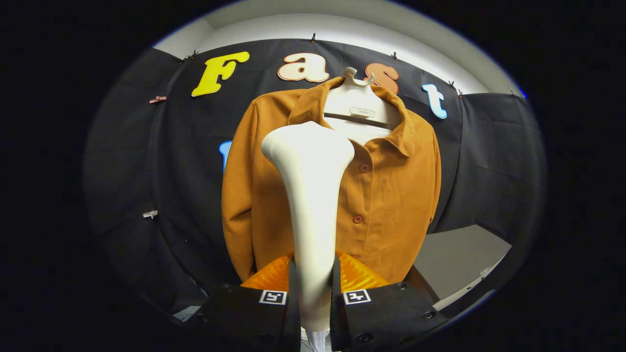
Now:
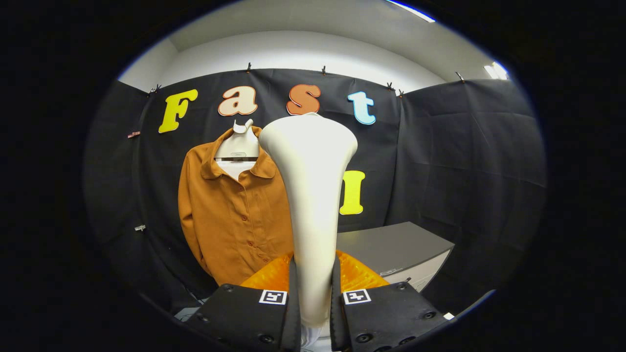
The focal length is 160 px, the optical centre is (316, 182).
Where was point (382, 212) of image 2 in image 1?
[439, 214]
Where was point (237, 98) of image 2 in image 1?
[303, 63]
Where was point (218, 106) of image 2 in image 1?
[278, 70]
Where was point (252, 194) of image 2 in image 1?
[378, 179]
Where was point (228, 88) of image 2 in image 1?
[290, 53]
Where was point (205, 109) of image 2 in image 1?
[260, 71]
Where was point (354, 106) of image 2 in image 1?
[429, 97]
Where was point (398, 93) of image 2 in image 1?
[458, 92]
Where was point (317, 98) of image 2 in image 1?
[395, 80]
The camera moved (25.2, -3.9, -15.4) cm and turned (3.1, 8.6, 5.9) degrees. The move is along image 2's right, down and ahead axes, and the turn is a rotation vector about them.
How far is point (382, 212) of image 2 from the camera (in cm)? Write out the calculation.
Same point in image 1: (439, 214)
Lens distortion: too large to triangulate
Depth by eye ≈ 109.6 cm
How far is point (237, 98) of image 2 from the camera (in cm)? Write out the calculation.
Same point in image 1: (303, 63)
Lens distortion: too large to triangulate
Depth by eye ≈ 72.2 cm
